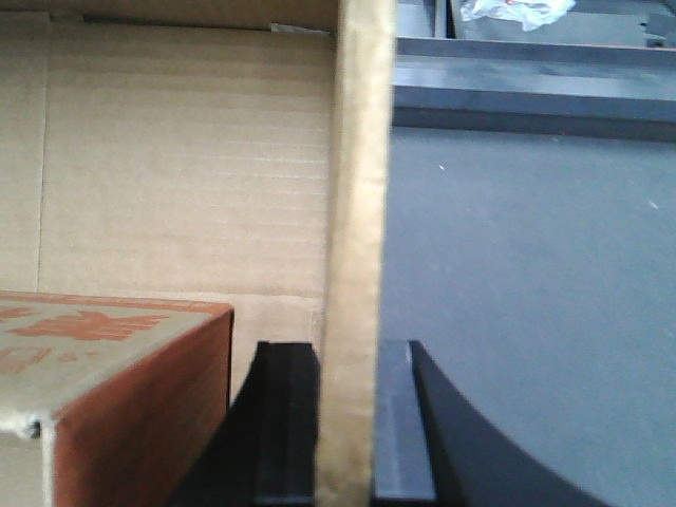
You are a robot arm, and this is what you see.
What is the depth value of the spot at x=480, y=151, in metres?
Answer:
0.718m
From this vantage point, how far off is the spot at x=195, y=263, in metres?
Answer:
0.259m
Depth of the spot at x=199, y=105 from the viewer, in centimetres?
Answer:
26.0cm
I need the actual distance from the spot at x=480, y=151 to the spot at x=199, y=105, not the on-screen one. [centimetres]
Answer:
53.1cm
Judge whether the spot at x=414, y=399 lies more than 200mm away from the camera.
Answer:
No
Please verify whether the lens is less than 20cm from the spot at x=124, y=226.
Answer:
No
